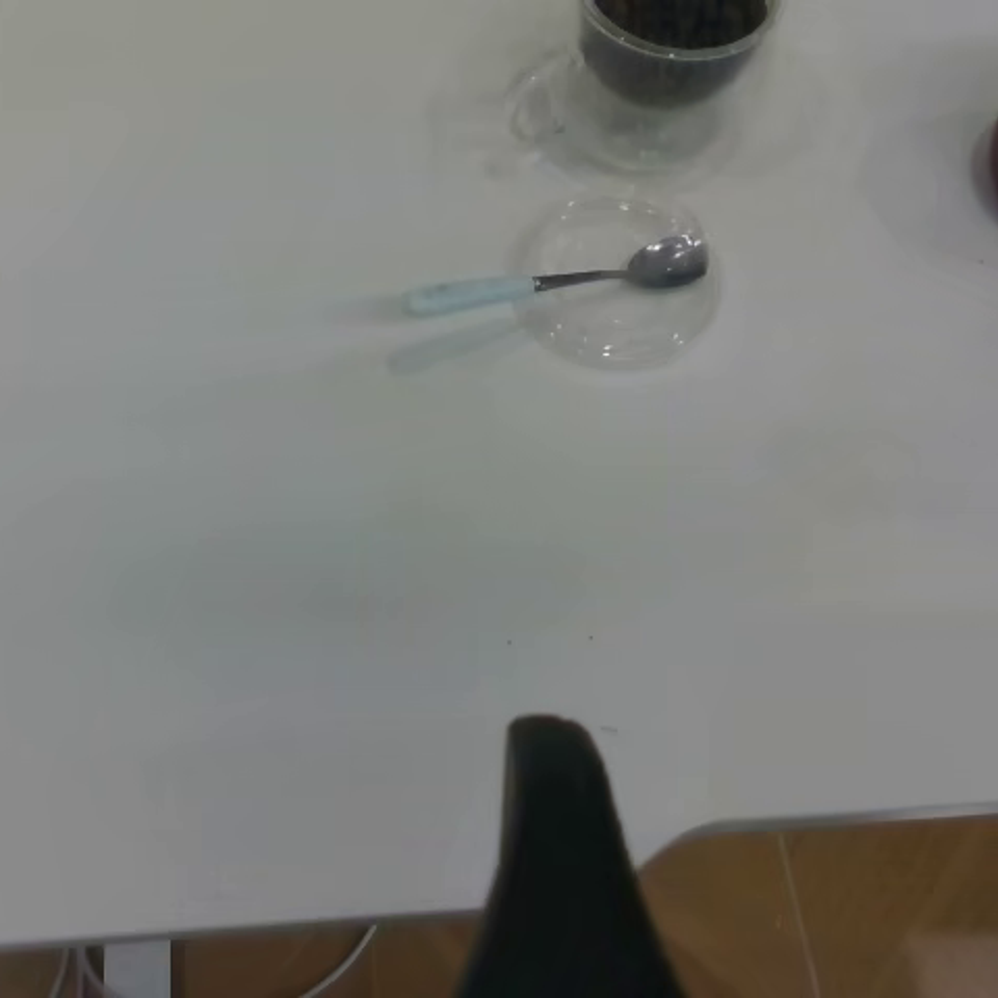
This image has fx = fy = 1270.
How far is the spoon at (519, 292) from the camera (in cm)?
55.2
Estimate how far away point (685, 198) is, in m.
0.574
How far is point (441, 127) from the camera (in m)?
0.593
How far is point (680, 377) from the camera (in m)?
0.534
